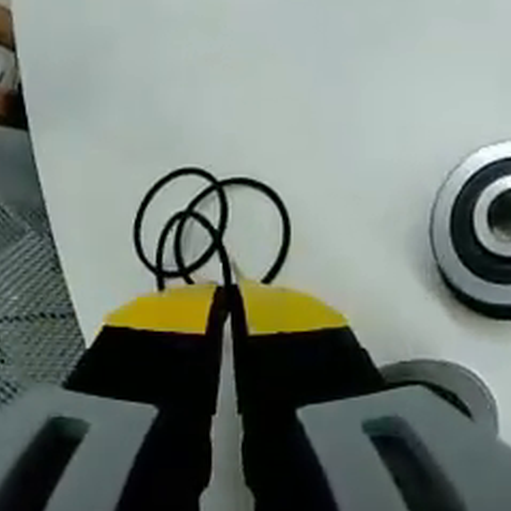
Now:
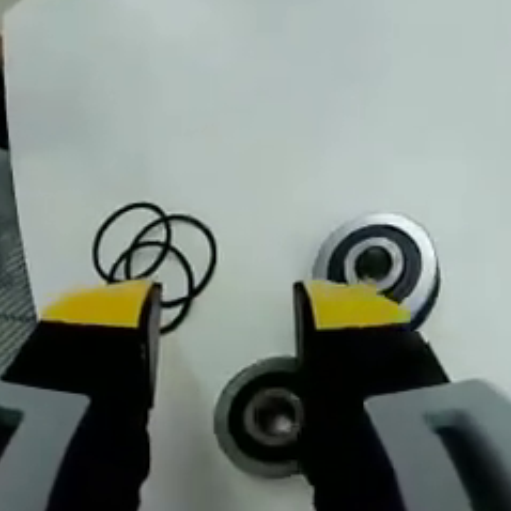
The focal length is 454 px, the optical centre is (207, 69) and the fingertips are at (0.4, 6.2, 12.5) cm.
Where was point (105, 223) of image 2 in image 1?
[147, 197]
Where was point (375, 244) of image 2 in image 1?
out of view
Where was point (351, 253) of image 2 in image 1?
[481, 200]
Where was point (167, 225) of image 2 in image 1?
[222, 192]
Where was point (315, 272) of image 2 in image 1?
[434, 237]
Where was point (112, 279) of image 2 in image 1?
[161, 269]
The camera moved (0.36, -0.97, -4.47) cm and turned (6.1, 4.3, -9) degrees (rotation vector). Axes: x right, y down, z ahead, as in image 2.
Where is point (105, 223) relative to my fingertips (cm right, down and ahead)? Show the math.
In image 1: (147, 197)
Lens distortion: too large to triangulate
Depth ≈ 21.7 cm
Right of the camera ≈ -5.1 cm
Down from the camera ≈ 7.8 cm
From the fingertips = (right, down, depth) - fingertips = (-5.1, 7.8, 21.7) - (0.4, 6.2, 12.5) = (-5.5, 1.6, 9.2) cm
Is that point where the fingertips would close? no
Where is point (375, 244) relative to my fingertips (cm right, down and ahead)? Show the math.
In image 1: out of view, so can't triangulate
Depth ≈ 13.3 cm
Right of the camera ≈ 5.5 cm
Down from the camera ≈ 5.7 cm
From the fingertips = (right, down, depth) - fingertips = (5.5, 5.7, 13.3) - (0.4, 6.2, 12.5) = (5.1, -0.5, 0.8) cm
Is that point where the fingertips would close? no
